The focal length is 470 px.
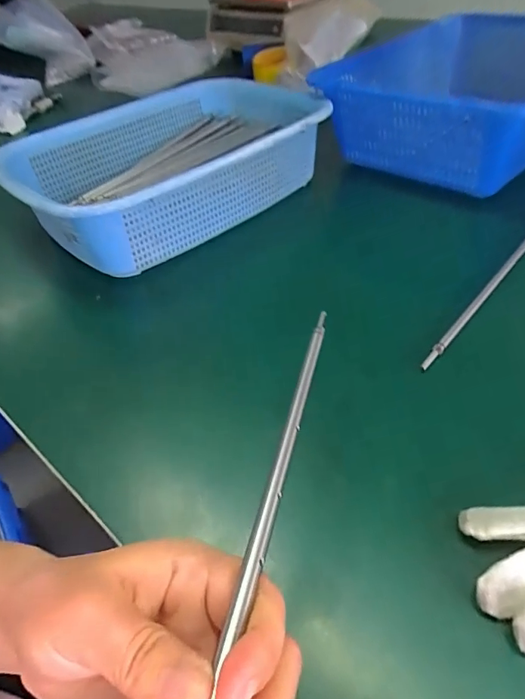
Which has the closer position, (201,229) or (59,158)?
(201,229)

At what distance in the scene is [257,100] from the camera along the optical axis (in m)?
0.560

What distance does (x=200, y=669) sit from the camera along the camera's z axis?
0.483 feet

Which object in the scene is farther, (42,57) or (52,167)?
(42,57)

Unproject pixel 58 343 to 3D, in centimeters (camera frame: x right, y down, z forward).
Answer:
(-35.3, -1.2, 81.3)

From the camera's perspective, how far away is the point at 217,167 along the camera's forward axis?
427 mm

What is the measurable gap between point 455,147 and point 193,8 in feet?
2.796

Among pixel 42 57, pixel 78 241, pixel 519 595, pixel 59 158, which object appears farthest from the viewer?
pixel 42 57

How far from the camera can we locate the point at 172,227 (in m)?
0.440

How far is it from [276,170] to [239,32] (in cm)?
48.9

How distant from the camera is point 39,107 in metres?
0.752

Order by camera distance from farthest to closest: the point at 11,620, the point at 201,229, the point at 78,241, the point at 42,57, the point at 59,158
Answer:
1. the point at 42,57
2. the point at 59,158
3. the point at 201,229
4. the point at 78,241
5. the point at 11,620

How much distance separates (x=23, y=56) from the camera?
844 mm

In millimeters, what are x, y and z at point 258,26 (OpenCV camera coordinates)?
(-7, -563, 794)

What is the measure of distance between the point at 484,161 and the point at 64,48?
0.756m

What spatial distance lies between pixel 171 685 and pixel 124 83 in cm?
91.4

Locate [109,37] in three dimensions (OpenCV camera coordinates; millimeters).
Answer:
(-267, -546, 800)

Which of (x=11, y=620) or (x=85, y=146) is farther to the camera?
(x=85, y=146)

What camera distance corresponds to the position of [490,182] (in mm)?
491

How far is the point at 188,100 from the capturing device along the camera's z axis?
0.586 meters

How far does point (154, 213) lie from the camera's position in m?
0.412

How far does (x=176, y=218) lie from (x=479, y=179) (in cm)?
31.6

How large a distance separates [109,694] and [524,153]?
1.854ft
